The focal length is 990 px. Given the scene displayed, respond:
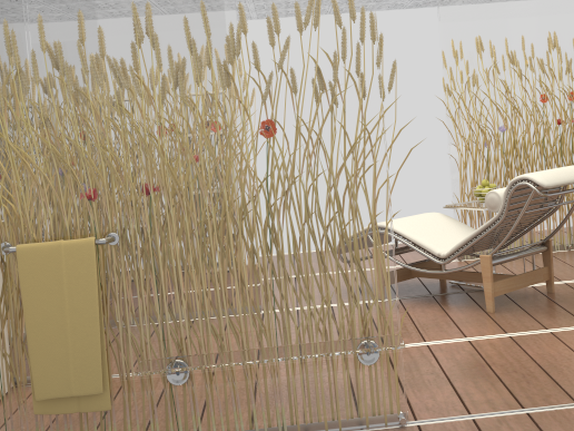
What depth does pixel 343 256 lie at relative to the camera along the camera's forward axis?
383cm

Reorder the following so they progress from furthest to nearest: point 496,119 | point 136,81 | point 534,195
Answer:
point 496,119
point 534,195
point 136,81

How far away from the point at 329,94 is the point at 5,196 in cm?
127

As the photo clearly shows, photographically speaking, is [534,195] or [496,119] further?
[496,119]

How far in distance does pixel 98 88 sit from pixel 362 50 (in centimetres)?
100

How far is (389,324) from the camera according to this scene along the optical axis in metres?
3.86

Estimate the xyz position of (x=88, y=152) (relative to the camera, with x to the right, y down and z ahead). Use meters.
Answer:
(-0.74, -0.24, 3.79)

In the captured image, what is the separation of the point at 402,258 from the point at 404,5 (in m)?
8.16

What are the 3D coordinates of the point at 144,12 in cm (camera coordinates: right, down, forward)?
(-54, -76, 374)

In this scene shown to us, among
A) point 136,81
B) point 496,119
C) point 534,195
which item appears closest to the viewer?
point 136,81

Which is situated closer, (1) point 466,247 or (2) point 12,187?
(2) point 12,187

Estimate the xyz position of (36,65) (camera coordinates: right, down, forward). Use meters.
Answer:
(-0.93, -0.56, 3.75)

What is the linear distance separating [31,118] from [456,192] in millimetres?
4424

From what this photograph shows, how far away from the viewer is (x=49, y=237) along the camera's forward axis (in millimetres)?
3822

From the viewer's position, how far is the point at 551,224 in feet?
24.9

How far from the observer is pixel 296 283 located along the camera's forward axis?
3.85m

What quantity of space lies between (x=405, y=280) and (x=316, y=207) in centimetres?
288

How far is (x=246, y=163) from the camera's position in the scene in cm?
380

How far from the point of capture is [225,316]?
386 cm

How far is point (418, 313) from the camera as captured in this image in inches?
233

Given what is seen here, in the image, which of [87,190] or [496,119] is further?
[496,119]

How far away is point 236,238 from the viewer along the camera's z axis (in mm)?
3826

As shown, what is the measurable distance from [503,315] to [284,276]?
222 centimetres
